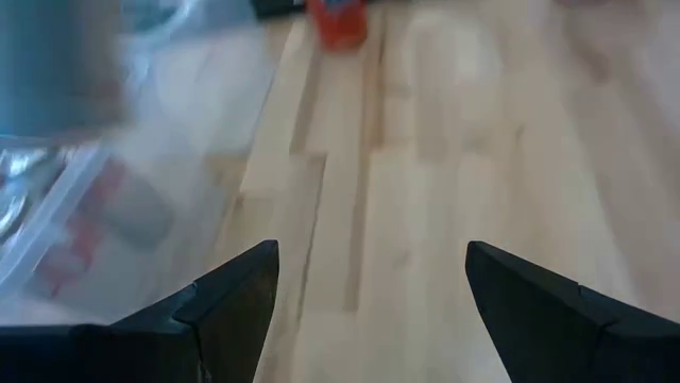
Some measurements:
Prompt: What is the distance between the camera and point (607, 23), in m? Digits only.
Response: 0.357

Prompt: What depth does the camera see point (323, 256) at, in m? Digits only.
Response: 0.284

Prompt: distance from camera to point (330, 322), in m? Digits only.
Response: 0.252

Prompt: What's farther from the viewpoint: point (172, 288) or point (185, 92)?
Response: point (185, 92)

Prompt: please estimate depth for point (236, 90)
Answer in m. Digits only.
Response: 0.443

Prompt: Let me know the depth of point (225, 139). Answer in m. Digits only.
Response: 0.394

